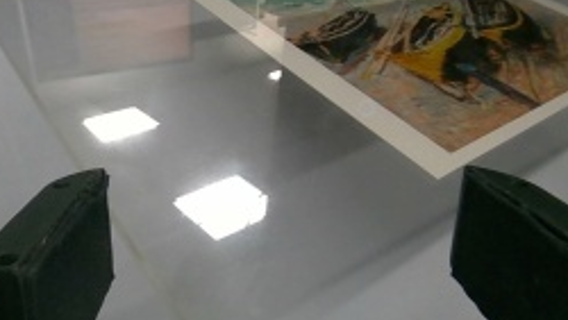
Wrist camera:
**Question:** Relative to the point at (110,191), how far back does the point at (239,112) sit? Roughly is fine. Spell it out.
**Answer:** forty-two millimetres

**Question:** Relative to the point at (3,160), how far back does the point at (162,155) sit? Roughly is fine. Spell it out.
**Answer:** twenty-four millimetres

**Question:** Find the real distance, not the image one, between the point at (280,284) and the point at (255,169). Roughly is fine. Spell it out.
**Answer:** forty-six millimetres

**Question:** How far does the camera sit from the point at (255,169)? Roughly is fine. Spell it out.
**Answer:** one hundred eighty-five millimetres

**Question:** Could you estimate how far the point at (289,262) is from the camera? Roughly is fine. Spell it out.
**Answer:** one hundred sixty-six millimetres

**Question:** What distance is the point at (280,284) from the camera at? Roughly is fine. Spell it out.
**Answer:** one hundred sixty millimetres

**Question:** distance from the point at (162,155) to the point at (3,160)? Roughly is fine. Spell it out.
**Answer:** fifty-two millimetres

